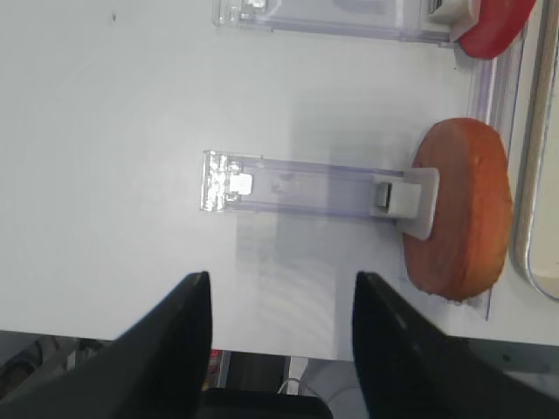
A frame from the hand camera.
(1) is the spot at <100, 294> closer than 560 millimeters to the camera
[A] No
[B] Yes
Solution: [B]
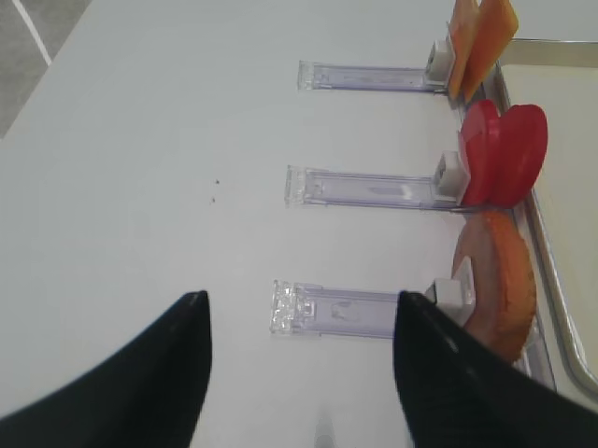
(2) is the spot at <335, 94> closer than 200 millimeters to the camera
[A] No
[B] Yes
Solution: [A]
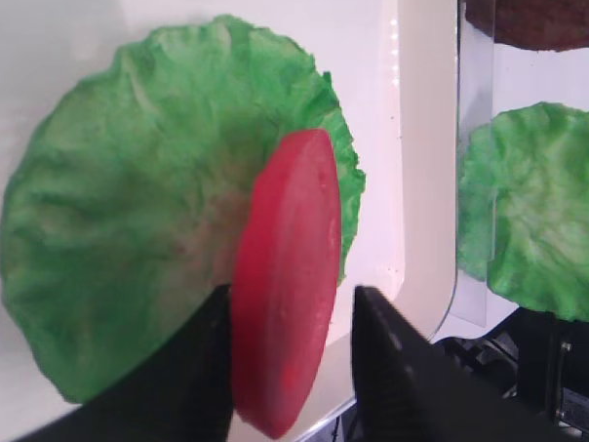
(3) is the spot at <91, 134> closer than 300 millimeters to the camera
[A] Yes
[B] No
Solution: [A]
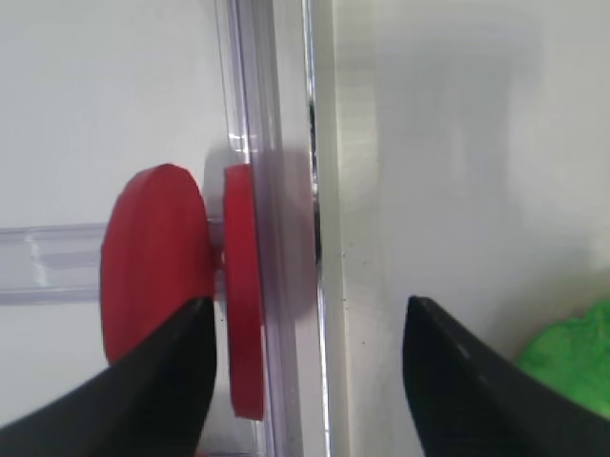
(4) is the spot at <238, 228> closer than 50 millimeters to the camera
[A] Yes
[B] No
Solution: [B]
